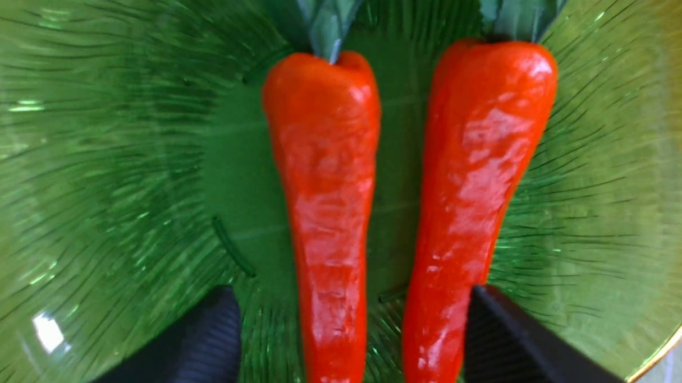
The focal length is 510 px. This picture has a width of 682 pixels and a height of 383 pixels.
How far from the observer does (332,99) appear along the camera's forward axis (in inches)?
5.89

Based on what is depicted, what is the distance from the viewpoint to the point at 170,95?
0.179 meters

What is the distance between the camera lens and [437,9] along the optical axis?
0.609 feet

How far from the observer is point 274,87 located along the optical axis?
0.154m

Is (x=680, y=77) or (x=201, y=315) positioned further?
(x=680, y=77)

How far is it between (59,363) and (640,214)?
0.208 metres

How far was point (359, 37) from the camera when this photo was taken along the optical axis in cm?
18.6

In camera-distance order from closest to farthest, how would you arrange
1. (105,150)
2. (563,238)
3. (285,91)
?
(285,91), (105,150), (563,238)

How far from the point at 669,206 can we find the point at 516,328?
0.125 meters

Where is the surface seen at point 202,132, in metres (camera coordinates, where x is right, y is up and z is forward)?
(-0.050, 0.021, 0.184)

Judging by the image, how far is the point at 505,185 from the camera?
0.167 m

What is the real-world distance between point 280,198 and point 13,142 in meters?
0.086

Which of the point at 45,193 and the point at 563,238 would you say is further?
the point at 563,238

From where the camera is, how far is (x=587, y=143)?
0.636 feet

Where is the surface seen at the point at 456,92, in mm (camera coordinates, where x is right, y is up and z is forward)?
(36, 31, 160)

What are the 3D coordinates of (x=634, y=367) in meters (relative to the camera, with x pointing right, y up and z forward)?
(0.105, -0.063, 0.180)

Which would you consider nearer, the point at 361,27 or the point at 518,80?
the point at 518,80

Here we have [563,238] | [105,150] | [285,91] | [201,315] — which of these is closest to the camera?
[201,315]

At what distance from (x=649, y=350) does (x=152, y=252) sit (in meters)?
0.182

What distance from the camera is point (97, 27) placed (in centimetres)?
15.9

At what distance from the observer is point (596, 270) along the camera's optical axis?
195mm

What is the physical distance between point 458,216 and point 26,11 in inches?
5.65

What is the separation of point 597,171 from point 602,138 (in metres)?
0.013
